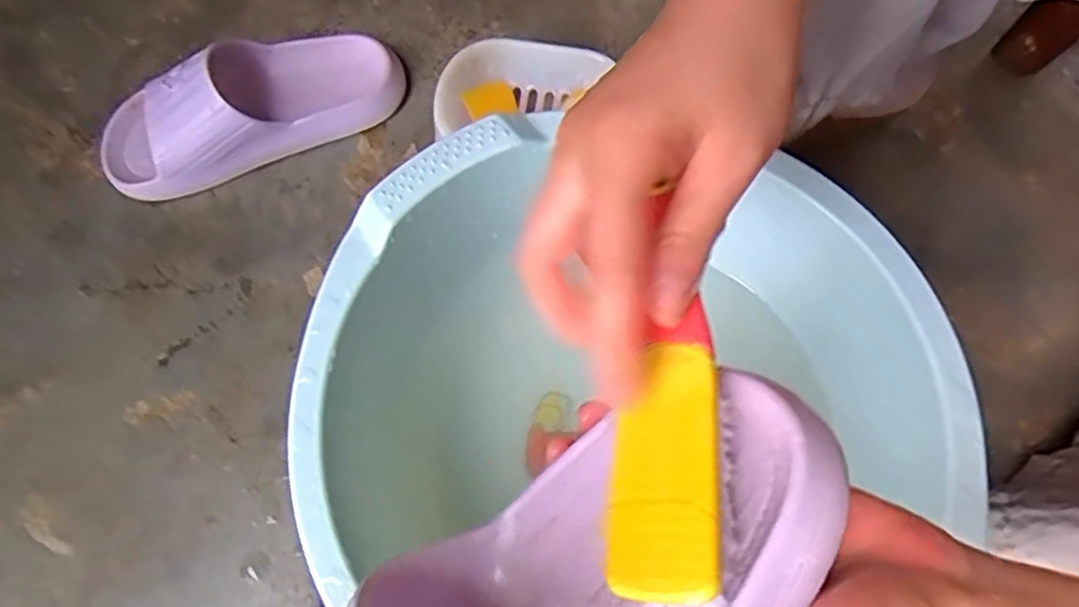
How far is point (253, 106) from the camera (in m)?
0.537
